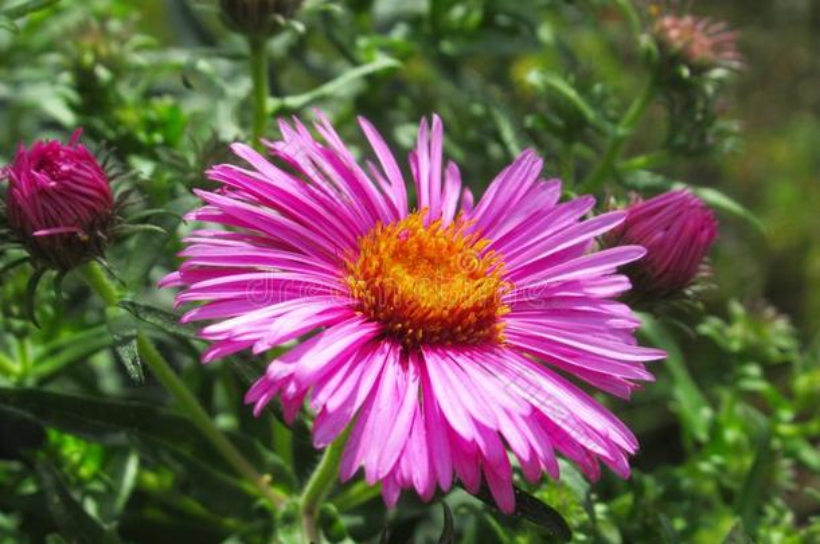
[request] how far away is the flower stalk at x=182, y=391 from the camera in this shot
Round it.
[reply] 14 centimetres.
[request] Estimate the real-world distance between the green leaf at x=332, y=86 and the flower stalk at x=182, y=391. Round it.
[reply] 4 centimetres.
[request] Find the distance between the magenta flower bud at x=667, y=241 and the camera. Round it.
[reply] 13 centimetres.
[request] How far from the camera would you say the orange disc floret is? Round it.
[reply] 13 centimetres.
[request] How far back from the lens is the green leaf at x=332, y=86? Round it.
[reply] 16 centimetres.
[request] which is deeper the pink aster flower at x=418, y=309 or pixel x=31, y=61
[reply] Pixel x=31, y=61.
[request] How far is pixel x=445, y=224 from me, looking through this camera? Round it.
[reply] 14 centimetres.
[request] Depth reading at pixel x=100, y=237? Round it.
[reply] 12 centimetres.
